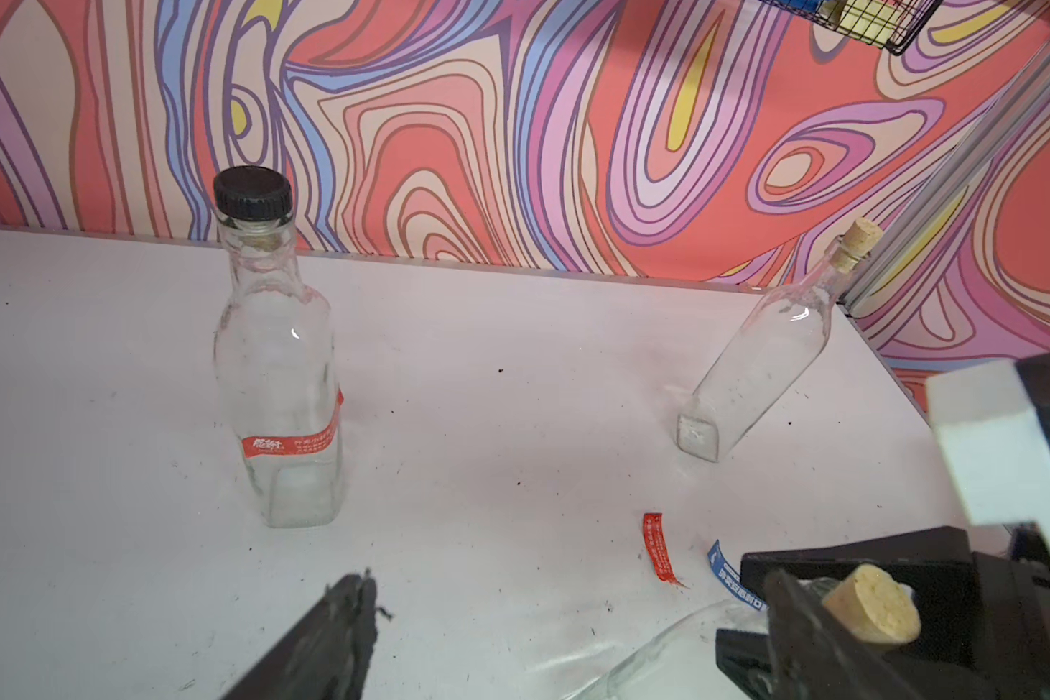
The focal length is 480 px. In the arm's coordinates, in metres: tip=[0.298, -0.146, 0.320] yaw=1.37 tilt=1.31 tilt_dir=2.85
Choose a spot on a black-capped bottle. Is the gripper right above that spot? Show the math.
Black-capped bottle: pixel (279, 384)
Where the gripper would land: below the picture
Error right in the picture ≈ -0.115 m
Error up in the picture ≈ 0.137 m
Picture right, in the arm's axes = (cos(yaw), sin(yaw)) = (cos(1.37), sin(1.37)) = (0.199, 0.980)
Picture up, in the arm's axes = (-sin(yaw), cos(yaw)) = (-0.980, 0.199)
Move = error right × picture right + error up × picture up = -0.115 × (0.199, 0.980) + 0.137 × (-0.980, 0.199) = (-0.157, -0.085) m
New position = tip + move = (0.298, -0.146) + (-0.157, -0.085) = (0.141, -0.231) m
Length of the move = √((-0.157)² + (-0.085)²) = 0.179 m
Lined up (within 0.02 m)? 0.179 ≥ 0.02, so no
